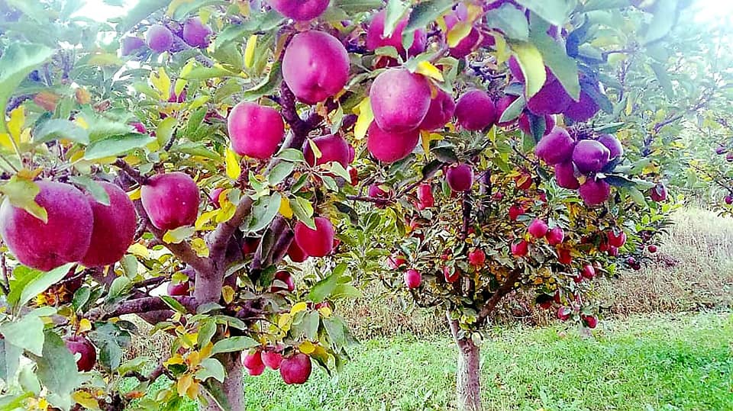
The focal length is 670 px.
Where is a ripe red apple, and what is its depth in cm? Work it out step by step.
Location: (111, 227)
Endpoints: (101, 265), (119, 187)
Size in the image = sqrt((119 - 101)^2 + (265 - 187)^2) = 80 px
Actual size: about 8.4 cm
Depth = focal length * actual size / size in the image = 670 * 8.4 / 80 = 70.3 cm
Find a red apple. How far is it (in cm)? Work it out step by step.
Location: (170, 200)
Endpoints: (148, 178), (195, 222)
Size in the image = sqrt((195 - 148)^2 + (222 - 178)^2) = 64 px
Actual size: about 8.0 cm
Depth = focal length * actual size / size in the image = 670 * 8.0 / 64 = 83.8 cm
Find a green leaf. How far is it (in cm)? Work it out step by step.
Location: (57, 367)
Endpoints: (46, 330), (66, 396)
Size in the image = sqrt((66 - 46)^2 + (396 - 330)^2) = 69 px
Actual size: about 7.7 cm
Depth = focal length * actual size / size in the image = 670 * 7.7 / 69 = 74.8 cm
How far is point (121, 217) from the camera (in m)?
0.709
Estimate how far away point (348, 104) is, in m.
0.843
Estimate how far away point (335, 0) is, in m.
0.756
